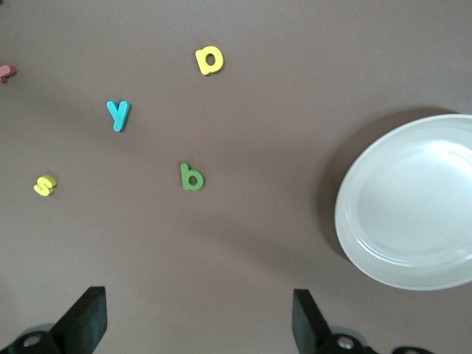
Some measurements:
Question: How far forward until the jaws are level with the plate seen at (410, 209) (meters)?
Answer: 0.186 m.

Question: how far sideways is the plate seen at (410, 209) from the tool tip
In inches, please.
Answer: Right: 8.7 in.

